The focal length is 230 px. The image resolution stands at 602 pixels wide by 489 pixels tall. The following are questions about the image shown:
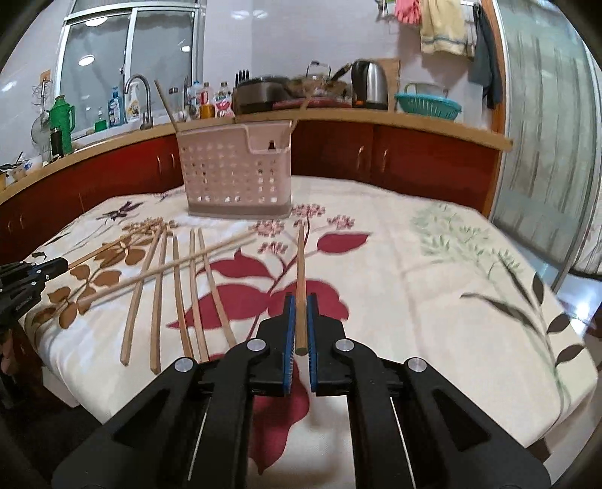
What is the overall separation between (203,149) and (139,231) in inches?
7.17

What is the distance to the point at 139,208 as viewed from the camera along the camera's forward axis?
0.43 metres

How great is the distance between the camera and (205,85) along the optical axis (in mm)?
1138

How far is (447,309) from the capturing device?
185mm

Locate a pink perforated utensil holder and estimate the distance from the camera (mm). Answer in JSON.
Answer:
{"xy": [237, 170], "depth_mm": 322}

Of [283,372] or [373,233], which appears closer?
[283,372]

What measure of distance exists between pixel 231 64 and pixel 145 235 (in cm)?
170.9

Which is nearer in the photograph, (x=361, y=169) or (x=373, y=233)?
(x=373, y=233)

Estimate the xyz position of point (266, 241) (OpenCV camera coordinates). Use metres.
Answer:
(-0.046, -0.002, 0.301)

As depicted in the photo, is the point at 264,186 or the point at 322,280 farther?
the point at 264,186

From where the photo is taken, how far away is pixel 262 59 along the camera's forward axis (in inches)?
53.92

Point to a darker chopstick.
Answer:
(300,263)

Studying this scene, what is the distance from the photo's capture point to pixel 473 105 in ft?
1.98

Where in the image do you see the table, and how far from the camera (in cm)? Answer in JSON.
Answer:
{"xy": [433, 263], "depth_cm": 25.0}

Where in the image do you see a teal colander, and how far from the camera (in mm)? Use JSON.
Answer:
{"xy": [429, 105], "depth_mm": 681}

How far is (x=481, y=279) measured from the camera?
218mm

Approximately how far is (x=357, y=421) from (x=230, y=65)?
1.98 m

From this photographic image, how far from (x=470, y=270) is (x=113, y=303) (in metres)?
0.42

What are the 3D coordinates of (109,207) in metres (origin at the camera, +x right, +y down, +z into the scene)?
(-0.521, -0.097, 0.465)

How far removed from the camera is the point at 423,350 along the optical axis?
0.15 metres

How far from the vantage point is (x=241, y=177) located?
32.7cm
